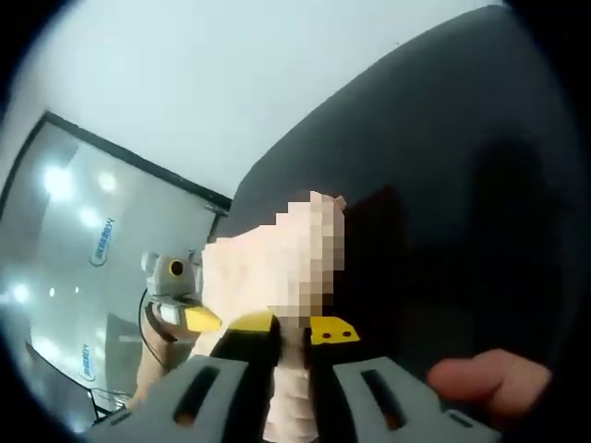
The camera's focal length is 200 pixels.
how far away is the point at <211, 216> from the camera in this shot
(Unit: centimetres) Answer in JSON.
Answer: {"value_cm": 94.1}
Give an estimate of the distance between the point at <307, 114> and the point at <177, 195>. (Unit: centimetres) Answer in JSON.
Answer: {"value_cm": 75.3}
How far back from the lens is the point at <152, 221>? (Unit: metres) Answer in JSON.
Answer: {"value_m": 0.745}
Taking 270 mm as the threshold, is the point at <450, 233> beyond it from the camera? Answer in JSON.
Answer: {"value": false}
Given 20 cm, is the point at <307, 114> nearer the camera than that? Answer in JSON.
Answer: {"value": false}
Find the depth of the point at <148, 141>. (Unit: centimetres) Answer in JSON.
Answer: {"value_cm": 46.3}
